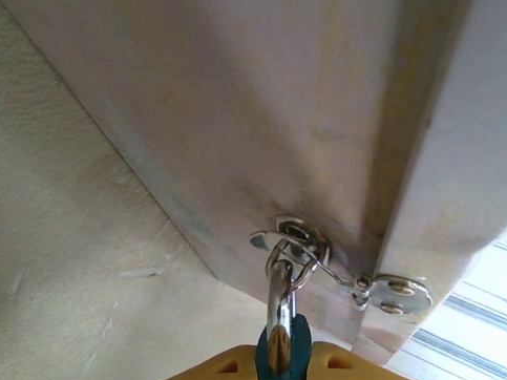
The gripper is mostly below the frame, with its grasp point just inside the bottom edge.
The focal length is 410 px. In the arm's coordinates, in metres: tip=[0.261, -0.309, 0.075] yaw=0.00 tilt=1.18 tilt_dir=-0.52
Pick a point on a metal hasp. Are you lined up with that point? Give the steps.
Metal hasp: at (397, 295)
Where the gripper would land, going straight down: (81, 264)
Offset right in the picture ≈ 0.015 m
Offset up in the picture ≈ 0.022 m, ignoring height (the point only appears below the landing spot because of the viewpoint)
Picture right, in the arm's axes = (cos(yaw), sin(yaw)) = (cos(0.00), sin(0.00)) = (1.000, 0.000)
Picture up, in the arm's axes = (-sin(yaw), cos(yaw)) = (0.000, 1.000)
Move = offset right × picture right + offset up × picture up = 0.015 × (1.000, 0.000) + 0.022 × (0.000, 1.000) = (0.015, 0.022) m
New position = tip + move = (0.261, -0.309) + (0.015, 0.022) = (0.276, -0.287) m
Distance to move = √(0.015² + 0.022²) = 0.027 m
Lined up (within 0.02 m)? 0.027 ≥ 0.02, so no
